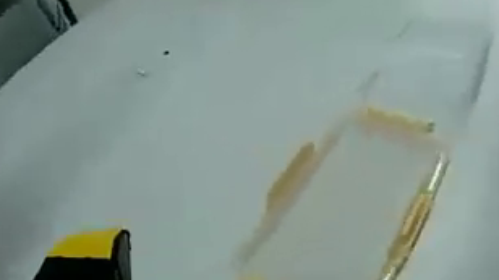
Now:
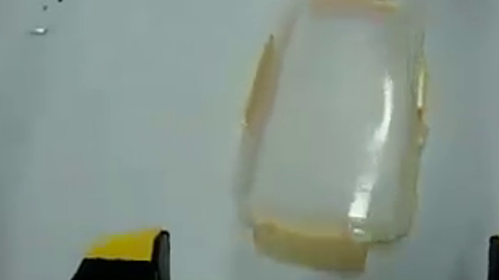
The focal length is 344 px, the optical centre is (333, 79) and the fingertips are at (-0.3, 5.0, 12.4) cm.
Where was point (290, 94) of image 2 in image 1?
[313, 193]
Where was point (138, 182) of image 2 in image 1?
[172, 219]
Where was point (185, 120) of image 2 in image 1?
[226, 186]
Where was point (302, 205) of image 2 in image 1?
out of view
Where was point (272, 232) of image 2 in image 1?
out of view
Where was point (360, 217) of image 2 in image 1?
out of view
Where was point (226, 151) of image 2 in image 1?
[246, 221]
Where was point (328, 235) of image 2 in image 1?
out of view
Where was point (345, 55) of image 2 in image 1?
[370, 172]
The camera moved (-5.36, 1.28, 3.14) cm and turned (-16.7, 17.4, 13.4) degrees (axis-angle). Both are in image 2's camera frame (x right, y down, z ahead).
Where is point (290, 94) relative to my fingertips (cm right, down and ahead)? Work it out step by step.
In image 1: (313, 193)
Lens distortion: small
Corrected for the turn = (313, 193) rotated by (16.7, -17.4, -13.4) degrees = (223, 106)
Disparity in x = 223 - 290 = -67 px
Pixels from centre = 223 - 333 = -110 px
Depth = (focal length * move right - pixels from centre * move ahead) / disparity = (344 * (-5.36) - (-110) * 3.14) / (-67) = (-1843.84 - (-345.4)) / (-67) = -1498.44 / (-67) = 22.4 cm
Right of the camera = (x - centre x) * depth / focal length = (290 - 333) * 22.4 / 344 = -2.8 cm
Down from the camera = (y - centre y) * depth / focal length = (94 - 79) * 22.4 / 344 = 1.0 cm
From the fingertips = (right, down, depth) - fingertips = (-2.8, 1.0, 22.4) - (-0.3, 5.0, 12.4) = (-2.5, -4.0, 10.0) cm
Is that point where the fingertips would close? no
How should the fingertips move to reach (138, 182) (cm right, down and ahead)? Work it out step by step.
In image 1: (172, 219)
Lens distortion: too large to triangulate
Depth by eye: about 20.7 cm
Right of the camera: about -13.8 cm
Down from the camera: about 7.3 cm
From the fingertips = (right, down, depth) - fingertips = (-13.8, 7.3, 20.7) - (-0.3, 5.0, 12.4) = (-13.5, 2.3, 8.3) cm
Is that point where the fingertips would close? no
